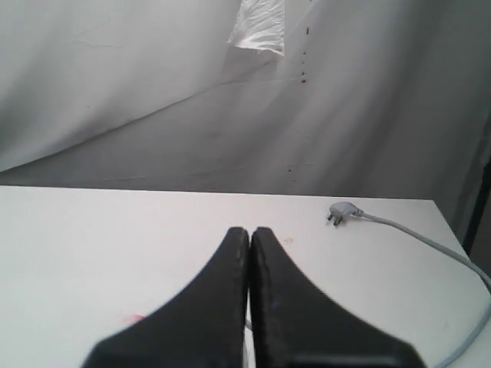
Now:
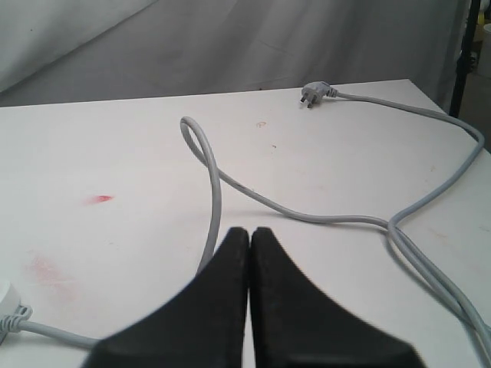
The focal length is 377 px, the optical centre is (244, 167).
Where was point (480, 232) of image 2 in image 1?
out of view
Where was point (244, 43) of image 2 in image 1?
[278, 130]
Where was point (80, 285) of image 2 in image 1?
out of view
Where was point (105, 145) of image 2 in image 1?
[146, 250]
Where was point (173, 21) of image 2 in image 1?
[215, 107]
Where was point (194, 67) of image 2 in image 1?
[230, 146]
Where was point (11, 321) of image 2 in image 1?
out of view
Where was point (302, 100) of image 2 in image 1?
[329, 219]
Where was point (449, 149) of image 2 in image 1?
[465, 301]
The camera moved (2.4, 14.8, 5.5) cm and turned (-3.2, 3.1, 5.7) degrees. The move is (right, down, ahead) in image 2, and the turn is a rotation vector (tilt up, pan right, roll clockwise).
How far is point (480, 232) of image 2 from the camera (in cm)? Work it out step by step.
Match in image 1: out of view, so can't triangulate
Depth by eye ≈ 37.0 cm
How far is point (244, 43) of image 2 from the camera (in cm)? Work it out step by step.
Match in image 1: (278, 130)
Lens distortion: small
Corrected for the turn = (278, 130) rotated by (3.2, -3.1, -5.7) degrees = (253, 107)
Parallax in y = 107 − 43 = 64 px
Pixels from centre = 107 − 167 = -60 px
Depth = (focal length × move down − pixels from centre × move ahead) / parallax = (377 × 14.8 − (-60) × 5.5) / 64 = (5579.6 − (-330)) / 64 = 5909.6 / 64 = 92.3 cm
